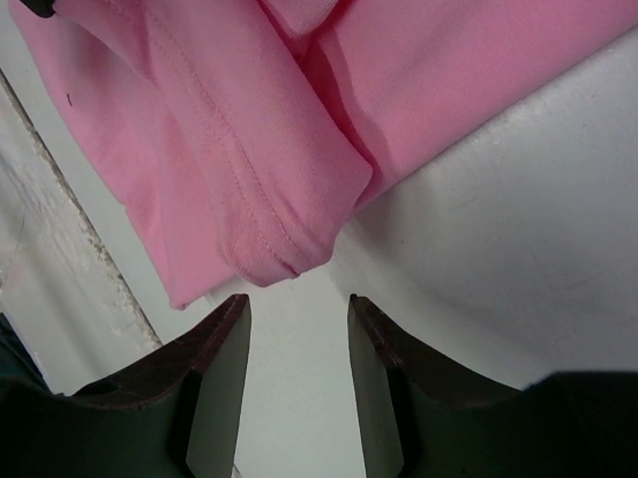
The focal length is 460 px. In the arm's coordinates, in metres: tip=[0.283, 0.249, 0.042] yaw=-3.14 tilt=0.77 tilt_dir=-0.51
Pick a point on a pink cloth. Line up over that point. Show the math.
Pink cloth: at (248, 102)
Spot straight below the gripper: (359, 261)
Offset right in the image ≈ -0.022 m
Offset up in the image ≈ 0.062 m
Image right, in the arm's axes = (cos(yaw), sin(yaw)) = (cos(-3.14), sin(-3.14)) = (-1.000, -0.002)
Image up, in the arm's axes = (-sin(yaw), cos(yaw)) = (0.002, -1.000)
Move = offset right × image right + offset up × image up = -0.022 × (-1.000, -0.002) + 0.062 × (0.002, -1.000) = (0.022, -0.062) m
New position = tip + move = (0.283, 0.249) + (0.022, -0.062) = (0.305, 0.187) m
Length of the move = √(0.022² + (-0.062)²) = 0.066 m
Lined up to begin with (within 0.02 m)? 0.066 ≥ 0.02, so no
